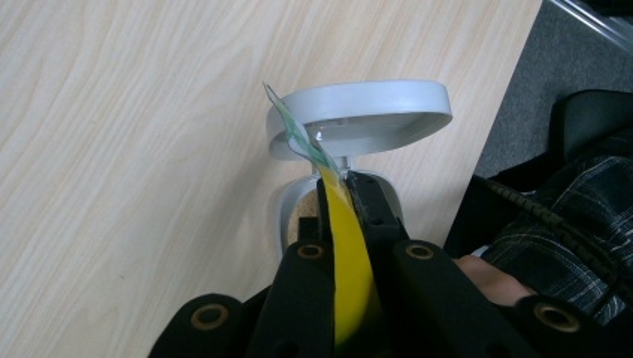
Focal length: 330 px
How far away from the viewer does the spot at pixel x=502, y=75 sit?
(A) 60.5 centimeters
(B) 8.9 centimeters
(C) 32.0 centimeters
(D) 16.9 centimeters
C
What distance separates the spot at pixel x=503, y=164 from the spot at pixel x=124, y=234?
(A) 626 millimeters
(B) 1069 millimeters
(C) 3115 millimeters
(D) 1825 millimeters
B
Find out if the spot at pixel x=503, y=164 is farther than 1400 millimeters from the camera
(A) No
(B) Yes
A
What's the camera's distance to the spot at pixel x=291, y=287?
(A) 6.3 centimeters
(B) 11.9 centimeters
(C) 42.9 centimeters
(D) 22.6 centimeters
A
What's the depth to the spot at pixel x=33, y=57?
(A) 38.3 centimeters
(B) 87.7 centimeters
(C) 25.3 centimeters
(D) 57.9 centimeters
C
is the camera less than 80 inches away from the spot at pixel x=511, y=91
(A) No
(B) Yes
B
